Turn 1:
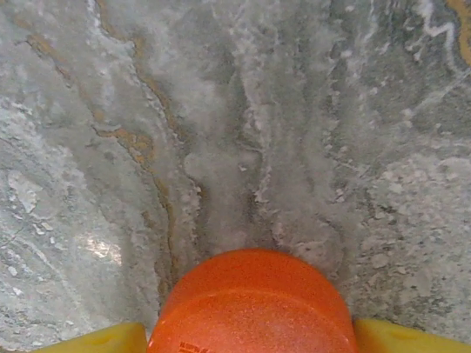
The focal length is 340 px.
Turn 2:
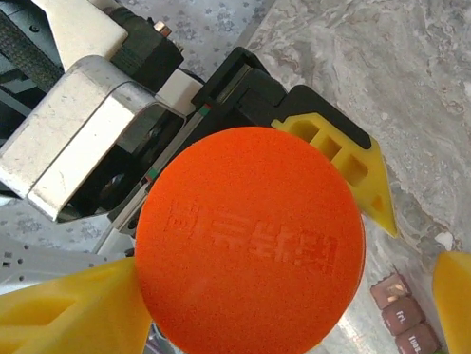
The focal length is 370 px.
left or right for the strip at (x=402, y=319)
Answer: Right!
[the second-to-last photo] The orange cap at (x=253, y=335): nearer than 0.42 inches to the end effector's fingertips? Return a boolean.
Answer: False
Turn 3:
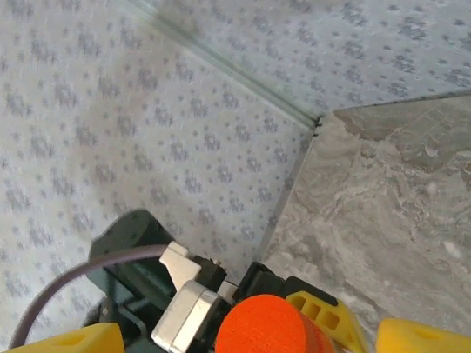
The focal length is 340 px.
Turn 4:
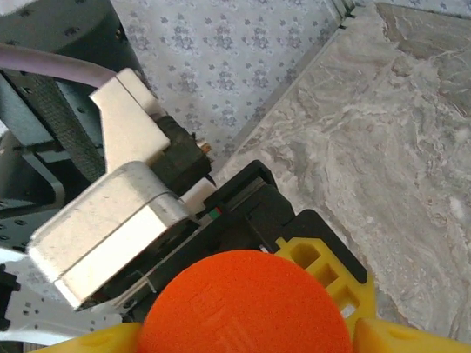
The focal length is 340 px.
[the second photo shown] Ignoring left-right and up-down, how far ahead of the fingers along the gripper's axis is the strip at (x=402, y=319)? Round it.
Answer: 8 inches ahead.
